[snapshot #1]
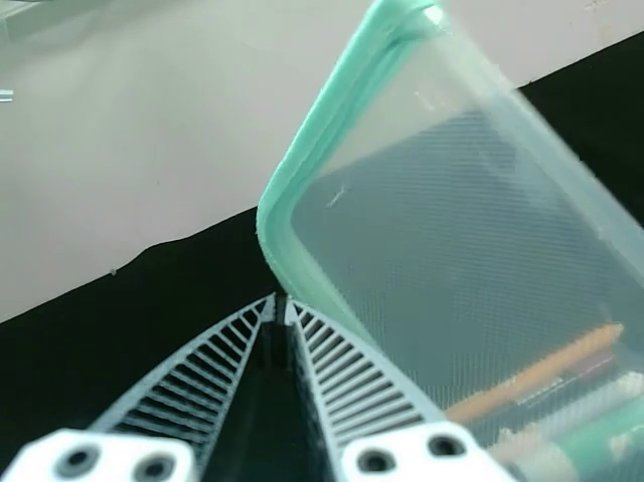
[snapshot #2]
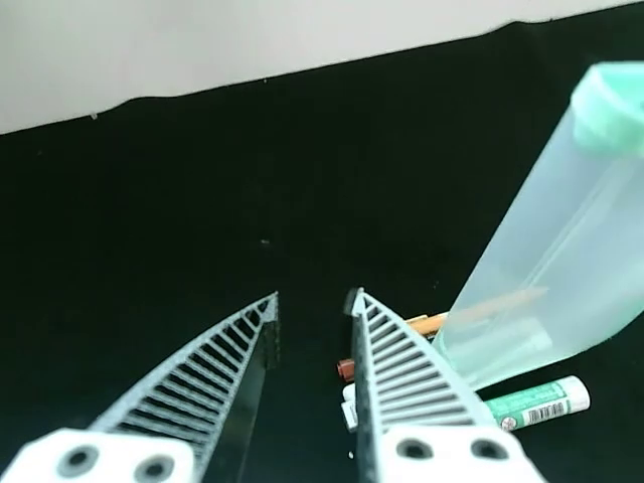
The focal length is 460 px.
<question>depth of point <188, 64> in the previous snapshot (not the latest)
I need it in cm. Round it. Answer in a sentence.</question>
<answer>It's roughly 38 centimeters from the lens.</answer>
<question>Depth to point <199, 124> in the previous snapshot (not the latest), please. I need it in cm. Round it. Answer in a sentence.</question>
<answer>I'd say 40 centimeters.</answer>
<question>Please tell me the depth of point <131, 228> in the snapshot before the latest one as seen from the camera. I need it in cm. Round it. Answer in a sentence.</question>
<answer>I'd estimate 38 centimeters.</answer>
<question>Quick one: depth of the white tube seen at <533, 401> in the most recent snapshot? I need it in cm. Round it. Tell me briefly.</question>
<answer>Around 28 centimeters.</answer>
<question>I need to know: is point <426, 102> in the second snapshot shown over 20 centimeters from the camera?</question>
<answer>yep</answer>
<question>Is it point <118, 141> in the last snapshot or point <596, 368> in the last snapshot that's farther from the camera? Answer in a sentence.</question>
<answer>The more distant is point <118, 141> in the last snapshot.</answer>
